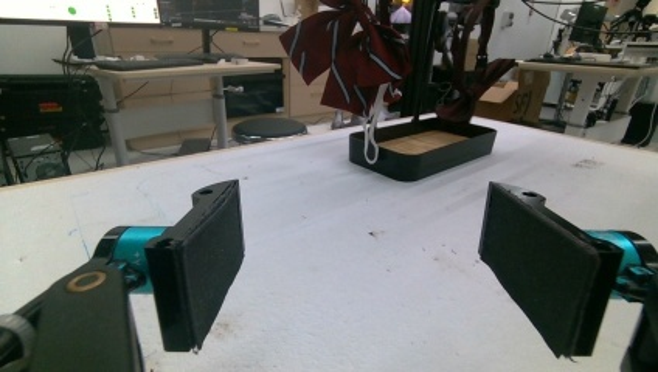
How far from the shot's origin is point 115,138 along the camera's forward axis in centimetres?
157.3

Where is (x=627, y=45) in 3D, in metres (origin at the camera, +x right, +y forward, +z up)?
(1.401, 1.575, 0.660)

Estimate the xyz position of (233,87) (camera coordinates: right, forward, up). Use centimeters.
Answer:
(-68.2, 239.2, 70.1)

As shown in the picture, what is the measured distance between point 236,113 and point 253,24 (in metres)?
1.043

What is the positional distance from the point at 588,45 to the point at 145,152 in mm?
3286

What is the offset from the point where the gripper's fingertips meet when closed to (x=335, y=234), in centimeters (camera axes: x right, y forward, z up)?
(-0.5, 13.9, -2.9)

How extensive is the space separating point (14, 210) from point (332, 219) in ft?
0.842

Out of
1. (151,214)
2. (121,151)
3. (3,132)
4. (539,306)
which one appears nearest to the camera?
(539,306)

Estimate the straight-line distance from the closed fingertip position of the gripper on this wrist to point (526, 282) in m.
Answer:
0.053

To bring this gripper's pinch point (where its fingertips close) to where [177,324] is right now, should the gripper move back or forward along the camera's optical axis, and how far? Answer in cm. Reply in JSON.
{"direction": "back", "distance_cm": 4.3}

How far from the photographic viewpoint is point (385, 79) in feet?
1.077

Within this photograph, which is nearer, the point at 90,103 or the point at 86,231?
the point at 86,231

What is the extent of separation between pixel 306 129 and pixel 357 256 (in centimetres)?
124.7

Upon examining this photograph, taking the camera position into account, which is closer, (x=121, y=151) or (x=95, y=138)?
(x=121, y=151)

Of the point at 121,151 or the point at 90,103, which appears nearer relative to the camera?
the point at 121,151

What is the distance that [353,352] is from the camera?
0.518ft

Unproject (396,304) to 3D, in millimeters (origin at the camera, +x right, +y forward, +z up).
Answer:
(37, 188, -66)

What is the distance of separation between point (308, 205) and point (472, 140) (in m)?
0.232

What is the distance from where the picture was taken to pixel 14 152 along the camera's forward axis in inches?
50.16

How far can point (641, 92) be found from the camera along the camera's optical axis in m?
2.678

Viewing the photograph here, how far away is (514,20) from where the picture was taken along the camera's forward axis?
3958 millimetres

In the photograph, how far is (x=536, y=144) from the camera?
50.5 cm

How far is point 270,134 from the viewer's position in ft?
4.396

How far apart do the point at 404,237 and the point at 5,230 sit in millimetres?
291

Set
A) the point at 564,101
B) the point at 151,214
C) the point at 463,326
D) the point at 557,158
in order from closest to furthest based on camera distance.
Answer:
the point at 463,326, the point at 151,214, the point at 557,158, the point at 564,101

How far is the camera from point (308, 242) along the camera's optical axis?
242 mm

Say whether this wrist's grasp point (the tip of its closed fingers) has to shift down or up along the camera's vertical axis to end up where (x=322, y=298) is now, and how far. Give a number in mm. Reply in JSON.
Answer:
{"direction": "down", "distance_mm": 56}
